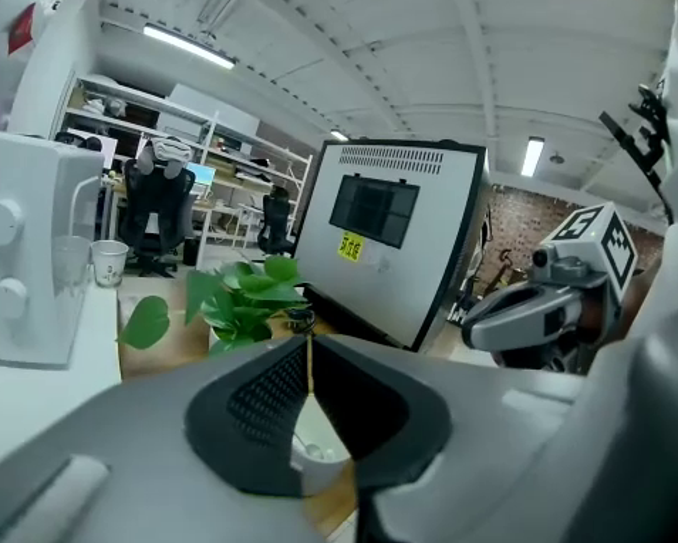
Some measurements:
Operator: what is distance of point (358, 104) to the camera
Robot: approx. 2830 mm
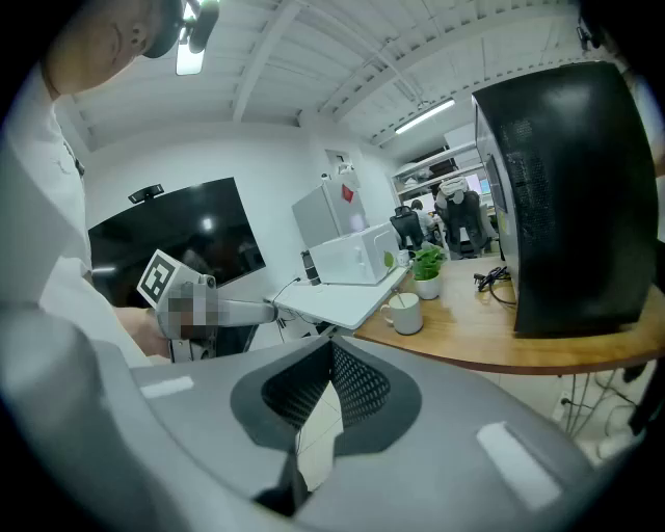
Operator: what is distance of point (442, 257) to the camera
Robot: approx. 475 mm
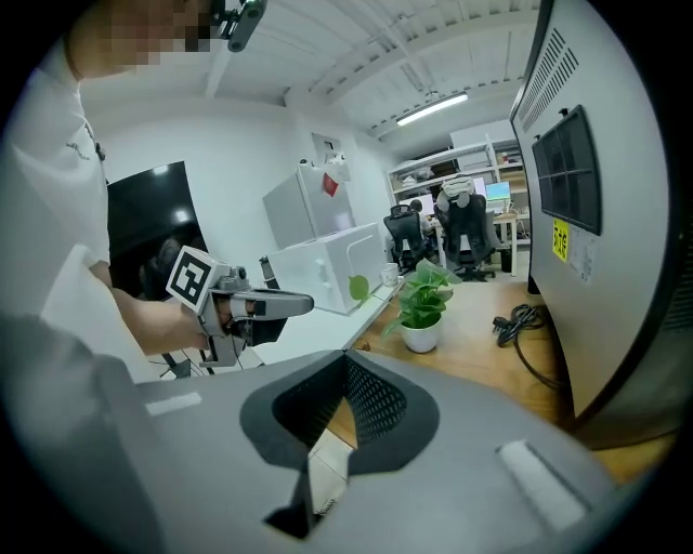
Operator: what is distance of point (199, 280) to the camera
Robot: approx. 151 mm
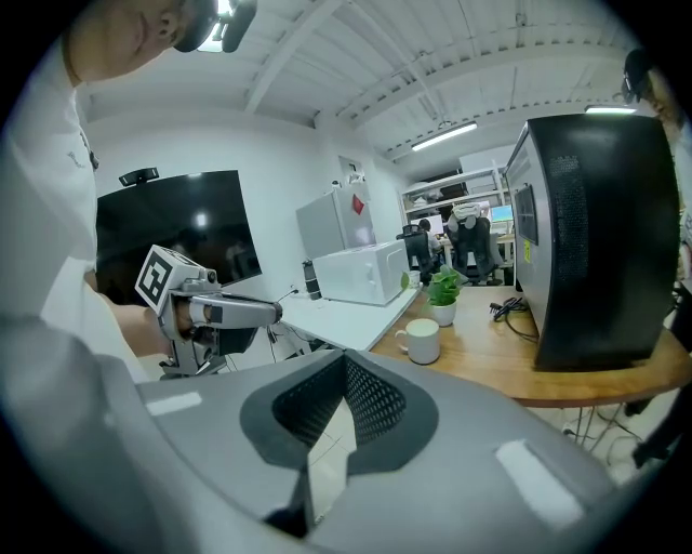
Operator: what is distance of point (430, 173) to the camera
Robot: approx. 3625 mm
